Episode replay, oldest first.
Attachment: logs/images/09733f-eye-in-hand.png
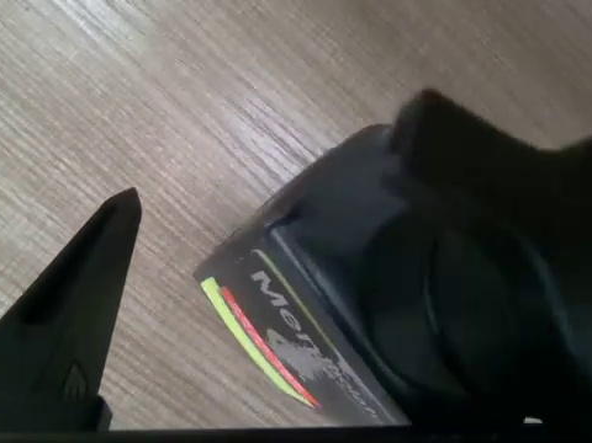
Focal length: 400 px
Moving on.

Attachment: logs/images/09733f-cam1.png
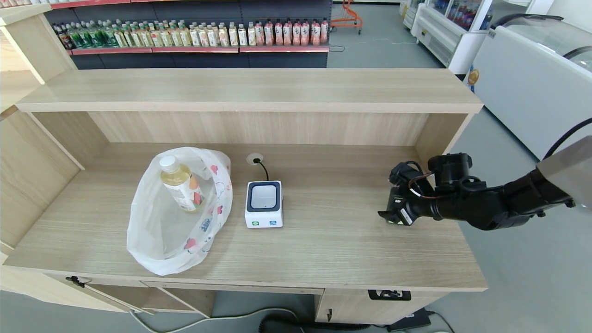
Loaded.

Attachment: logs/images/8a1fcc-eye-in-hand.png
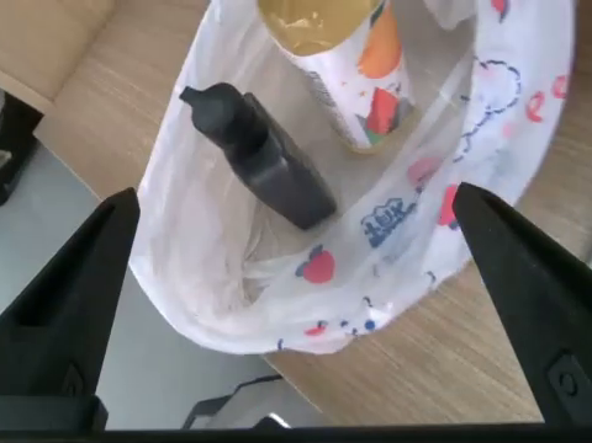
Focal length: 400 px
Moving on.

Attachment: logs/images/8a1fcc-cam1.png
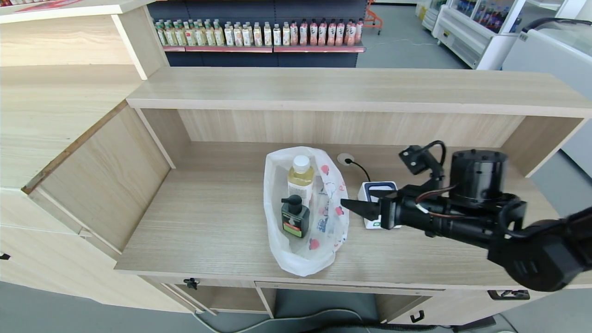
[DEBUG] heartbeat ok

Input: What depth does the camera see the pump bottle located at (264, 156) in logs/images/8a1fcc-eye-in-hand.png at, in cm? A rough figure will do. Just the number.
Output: 24
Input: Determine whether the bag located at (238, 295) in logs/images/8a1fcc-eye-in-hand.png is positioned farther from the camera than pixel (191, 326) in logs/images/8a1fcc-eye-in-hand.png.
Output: Yes.
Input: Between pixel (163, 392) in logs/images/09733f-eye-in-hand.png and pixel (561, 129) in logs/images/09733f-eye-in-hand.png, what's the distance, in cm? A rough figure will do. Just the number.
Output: 21
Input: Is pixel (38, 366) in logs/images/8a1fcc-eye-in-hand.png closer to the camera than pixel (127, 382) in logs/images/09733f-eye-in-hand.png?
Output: Yes.
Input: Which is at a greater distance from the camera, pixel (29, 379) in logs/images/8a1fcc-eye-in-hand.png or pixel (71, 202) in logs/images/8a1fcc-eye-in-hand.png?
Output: pixel (71, 202) in logs/images/8a1fcc-eye-in-hand.png
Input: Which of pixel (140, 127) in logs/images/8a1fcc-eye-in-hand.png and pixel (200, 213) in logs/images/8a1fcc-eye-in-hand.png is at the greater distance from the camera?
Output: pixel (140, 127) in logs/images/8a1fcc-eye-in-hand.png
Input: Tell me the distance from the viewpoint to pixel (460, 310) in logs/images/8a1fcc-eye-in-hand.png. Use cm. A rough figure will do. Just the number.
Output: 26
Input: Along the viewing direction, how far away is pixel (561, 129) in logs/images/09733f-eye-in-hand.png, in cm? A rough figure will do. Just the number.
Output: 19
